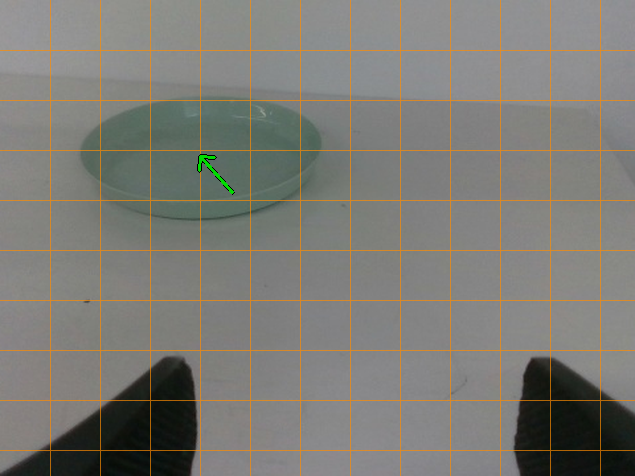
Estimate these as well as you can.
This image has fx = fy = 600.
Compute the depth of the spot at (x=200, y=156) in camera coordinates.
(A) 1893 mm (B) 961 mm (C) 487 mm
C
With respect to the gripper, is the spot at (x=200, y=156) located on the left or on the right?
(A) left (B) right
A
